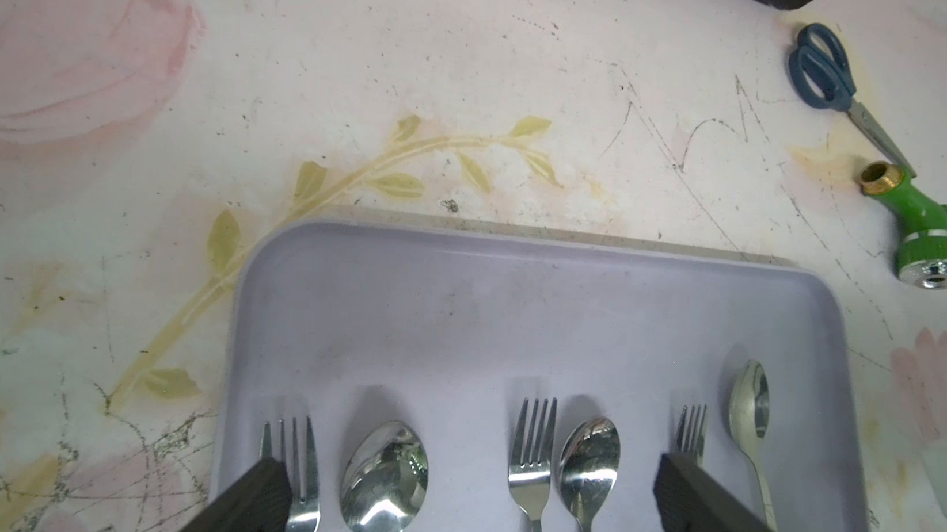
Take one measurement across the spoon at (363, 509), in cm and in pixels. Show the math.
True size ≈ 3.3 cm
Endpoints: (340, 502), (408, 524)
Apparent size = sqrt((408 - 340)^2 + (524 - 502)^2) = 71 px
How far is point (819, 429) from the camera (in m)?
0.268
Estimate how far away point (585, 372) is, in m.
0.221
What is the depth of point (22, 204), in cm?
15.7
